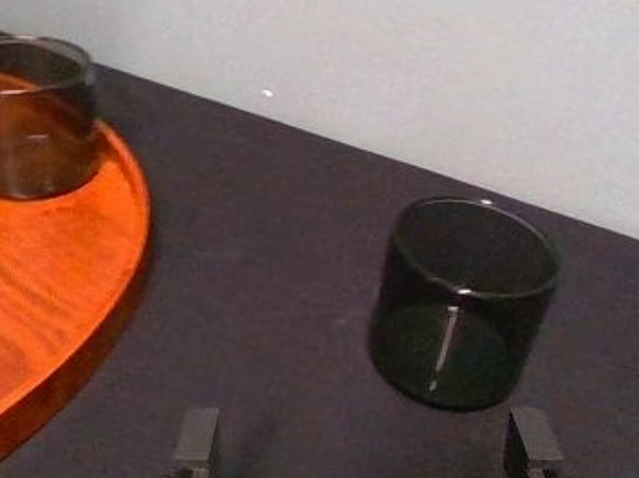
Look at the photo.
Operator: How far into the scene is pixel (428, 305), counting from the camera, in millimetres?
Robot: Depth: 257 millimetres.
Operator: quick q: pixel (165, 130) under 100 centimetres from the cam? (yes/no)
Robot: Yes
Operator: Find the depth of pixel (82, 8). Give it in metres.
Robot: 0.505 metres from the camera.
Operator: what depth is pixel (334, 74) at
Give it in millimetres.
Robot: Somewhere near 445 millimetres.
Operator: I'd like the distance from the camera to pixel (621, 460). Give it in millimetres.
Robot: Estimated at 268 millimetres.
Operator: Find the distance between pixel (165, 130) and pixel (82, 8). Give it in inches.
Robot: It comes to 5.4 inches.
